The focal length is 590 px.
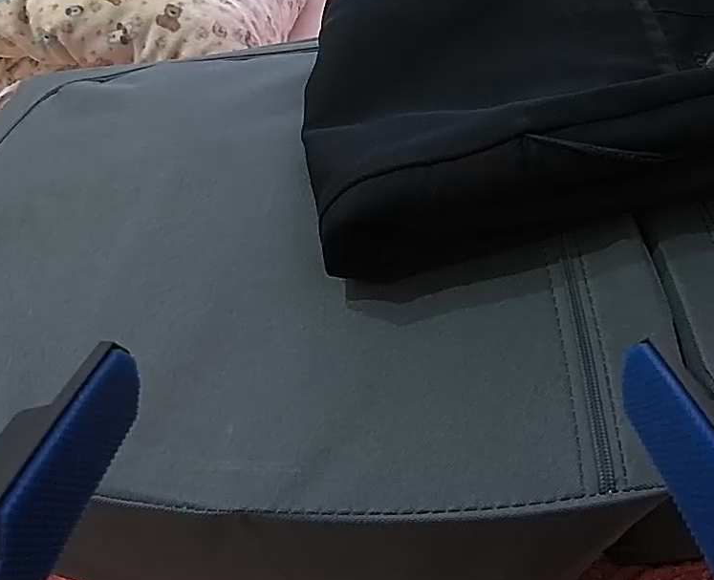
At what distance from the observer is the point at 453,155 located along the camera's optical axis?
236mm

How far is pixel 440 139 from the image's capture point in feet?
0.794

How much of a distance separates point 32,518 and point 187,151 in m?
0.313

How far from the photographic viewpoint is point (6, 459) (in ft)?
0.251

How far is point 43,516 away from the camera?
7.6 centimetres

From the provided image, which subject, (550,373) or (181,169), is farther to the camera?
(181,169)

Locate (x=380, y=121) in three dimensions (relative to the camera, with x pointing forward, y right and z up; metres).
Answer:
(0.286, 0.012, 0.084)

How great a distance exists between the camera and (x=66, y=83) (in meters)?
0.457

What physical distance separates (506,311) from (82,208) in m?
0.257

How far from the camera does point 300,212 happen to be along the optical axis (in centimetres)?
30.4

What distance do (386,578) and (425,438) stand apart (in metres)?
0.088

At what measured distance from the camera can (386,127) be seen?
27.6 centimetres

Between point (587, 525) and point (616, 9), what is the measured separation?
275mm

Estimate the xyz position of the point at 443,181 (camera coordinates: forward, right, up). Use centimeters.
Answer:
(23.6, 3.6, 4.4)

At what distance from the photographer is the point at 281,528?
21.4 centimetres

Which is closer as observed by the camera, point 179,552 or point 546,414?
point 546,414

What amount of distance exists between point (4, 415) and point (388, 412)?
0.608ft

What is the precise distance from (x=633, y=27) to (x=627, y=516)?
0.840 feet

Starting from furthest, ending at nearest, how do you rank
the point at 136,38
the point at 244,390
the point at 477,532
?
the point at 136,38 → the point at 244,390 → the point at 477,532

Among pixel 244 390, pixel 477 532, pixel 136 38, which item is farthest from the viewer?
pixel 136 38

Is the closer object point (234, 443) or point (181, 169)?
point (234, 443)

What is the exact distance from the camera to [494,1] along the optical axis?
12.23 inches

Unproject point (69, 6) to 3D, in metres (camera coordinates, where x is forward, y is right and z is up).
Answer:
(0.652, -0.393, 0.360)
